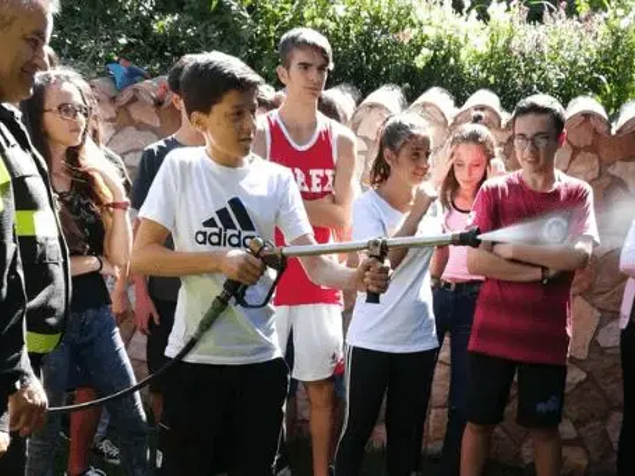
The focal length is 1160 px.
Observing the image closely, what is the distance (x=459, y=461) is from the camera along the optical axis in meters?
5.50

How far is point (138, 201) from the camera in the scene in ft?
17.3

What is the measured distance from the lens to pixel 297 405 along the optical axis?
21.1 ft

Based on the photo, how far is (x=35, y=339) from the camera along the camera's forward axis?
321cm

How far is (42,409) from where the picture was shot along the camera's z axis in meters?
3.06

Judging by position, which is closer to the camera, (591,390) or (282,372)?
(282,372)

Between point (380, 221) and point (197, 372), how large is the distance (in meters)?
1.35

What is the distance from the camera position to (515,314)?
4904mm

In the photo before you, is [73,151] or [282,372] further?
[73,151]

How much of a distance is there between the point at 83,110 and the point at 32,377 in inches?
79.5

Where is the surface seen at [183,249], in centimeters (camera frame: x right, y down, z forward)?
(-45, 4, 392)

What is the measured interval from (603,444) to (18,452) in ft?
11.6

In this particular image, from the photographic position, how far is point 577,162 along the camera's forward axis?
19.7 ft

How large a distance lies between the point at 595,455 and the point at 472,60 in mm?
2782

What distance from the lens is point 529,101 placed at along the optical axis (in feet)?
16.7

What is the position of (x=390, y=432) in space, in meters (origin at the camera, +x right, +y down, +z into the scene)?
(0.31, 0.84, 5.03)

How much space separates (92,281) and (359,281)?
1.58 meters

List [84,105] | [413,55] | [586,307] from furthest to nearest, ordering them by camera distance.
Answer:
1. [413,55]
2. [586,307]
3. [84,105]

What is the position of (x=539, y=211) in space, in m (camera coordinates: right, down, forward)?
(0.95, -0.11, 4.97)

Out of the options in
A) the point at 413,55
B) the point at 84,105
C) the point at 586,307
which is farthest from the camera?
the point at 413,55

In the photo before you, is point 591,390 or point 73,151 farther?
point 591,390

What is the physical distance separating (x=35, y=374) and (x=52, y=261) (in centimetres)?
36

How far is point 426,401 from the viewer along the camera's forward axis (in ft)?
16.5
